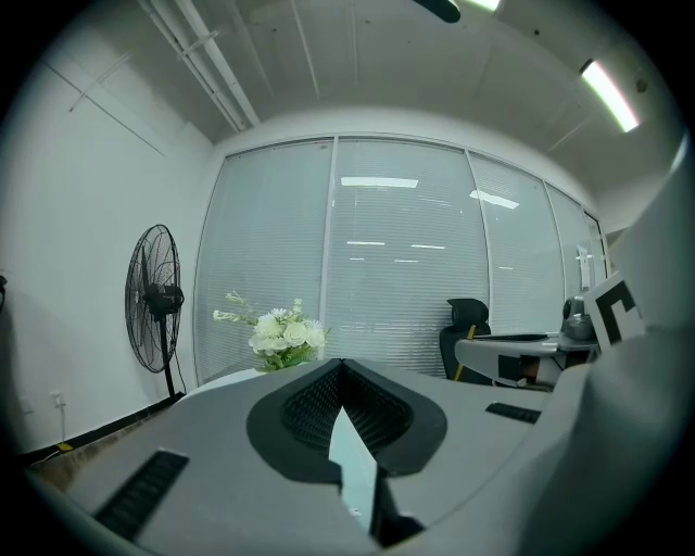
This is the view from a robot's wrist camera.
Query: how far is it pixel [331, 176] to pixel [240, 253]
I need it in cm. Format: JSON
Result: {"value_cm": 85.2}
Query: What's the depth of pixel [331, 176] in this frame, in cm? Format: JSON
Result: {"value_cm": 105.3}
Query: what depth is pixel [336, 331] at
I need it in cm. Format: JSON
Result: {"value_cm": 95.1}
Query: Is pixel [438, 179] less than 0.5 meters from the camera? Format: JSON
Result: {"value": false}
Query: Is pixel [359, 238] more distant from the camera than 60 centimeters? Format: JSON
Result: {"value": true}
